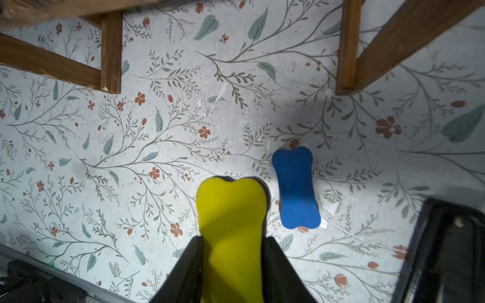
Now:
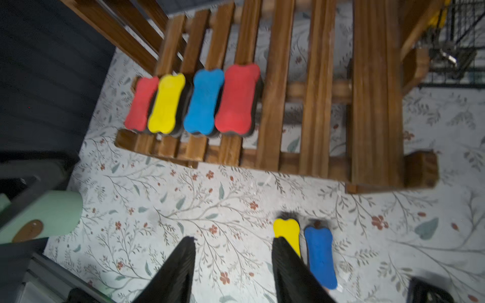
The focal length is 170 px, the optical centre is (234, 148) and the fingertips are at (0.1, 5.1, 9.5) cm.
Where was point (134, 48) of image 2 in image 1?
out of view
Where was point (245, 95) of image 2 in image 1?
out of view
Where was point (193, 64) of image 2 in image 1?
out of view
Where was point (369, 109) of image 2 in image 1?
out of view
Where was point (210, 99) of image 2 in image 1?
out of view
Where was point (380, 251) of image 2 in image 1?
[384, 168]
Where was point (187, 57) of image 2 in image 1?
out of view
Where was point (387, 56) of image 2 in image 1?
out of view
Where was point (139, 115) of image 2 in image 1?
out of view
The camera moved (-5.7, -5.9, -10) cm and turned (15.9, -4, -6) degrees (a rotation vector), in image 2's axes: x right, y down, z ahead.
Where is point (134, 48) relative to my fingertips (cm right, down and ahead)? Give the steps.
Match in image 1: out of view, so can't triangulate
Depth ≈ 22.7 cm
Right of the camera ≈ -13.4 cm
Down from the camera ≈ -12.5 cm
Offset = (right, down, depth) - fingertips = (-13.4, -12.5, 22.7) - (0.1, 5.1, 9.5) = (-13.5, -17.6, 13.2) cm
Between the fingers? no
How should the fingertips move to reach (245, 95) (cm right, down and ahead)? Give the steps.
Match in image 1: out of view, so can't triangulate
Depth ≈ 17.0 cm
Right of the camera ≈ 1.1 cm
Down from the camera ≈ -5.0 cm
Offset = (right, down, depth) - fingertips = (1.1, -5.0, 17.0) - (0.1, 5.1, 9.5) = (1.0, -10.1, 7.5) cm
Between the fingers? no
